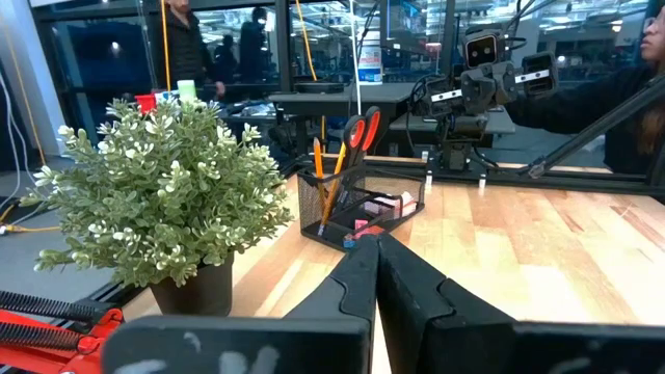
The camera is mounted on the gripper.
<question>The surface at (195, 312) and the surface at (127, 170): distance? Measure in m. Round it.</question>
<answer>0.15 m.</answer>
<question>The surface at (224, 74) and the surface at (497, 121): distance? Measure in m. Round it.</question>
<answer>2.89 m.</answer>
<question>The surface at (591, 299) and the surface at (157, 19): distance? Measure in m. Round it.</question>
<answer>3.87 m.</answer>
